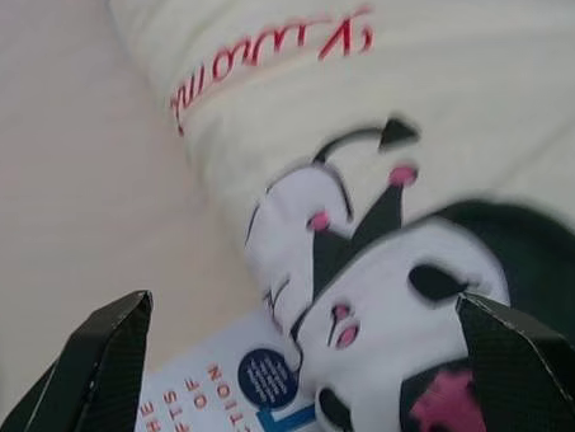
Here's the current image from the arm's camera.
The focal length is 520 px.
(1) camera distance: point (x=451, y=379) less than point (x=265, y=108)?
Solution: yes
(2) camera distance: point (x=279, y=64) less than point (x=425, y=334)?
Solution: no
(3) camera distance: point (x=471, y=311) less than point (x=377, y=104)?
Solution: yes
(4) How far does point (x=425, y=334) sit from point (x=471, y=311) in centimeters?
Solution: 6
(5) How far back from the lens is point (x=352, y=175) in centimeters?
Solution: 22
